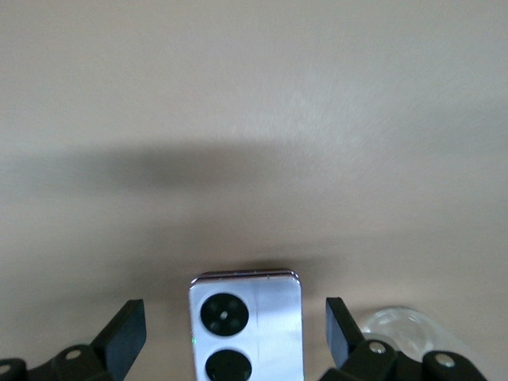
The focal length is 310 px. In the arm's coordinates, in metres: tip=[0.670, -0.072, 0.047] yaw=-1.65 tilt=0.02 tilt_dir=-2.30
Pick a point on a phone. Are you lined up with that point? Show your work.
Phone: at (246, 313)
Where the gripper would land: (238, 273)
Offset right in the image ≈ 0.005 m
Offset up in the image ≈ -0.026 m
Image right, in the arm's axes = (cos(yaw), sin(yaw)) = (cos(-1.65), sin(-1.65)) = (-0.079, -0.997)
Image up, in the arm's axes = (-sin(yaw), cos(yaw)) = (0.997, -0.079)
Move = offset right × image right + offset up × image up = 0.005 × (-0.079, -0.997) + (-0.026) × (0.997, -0.079) = (-0.026, -0.003) m
New position = tip + move = (0.670, -0.072) + (-0.026, -0.003) = (0.644, -0.075) m
Length of the move = √((-0.026)² + (-0.003)²) = 0.026 m
Lined up (within 0.02 m)? 0.026 ≥ 0.02, so no
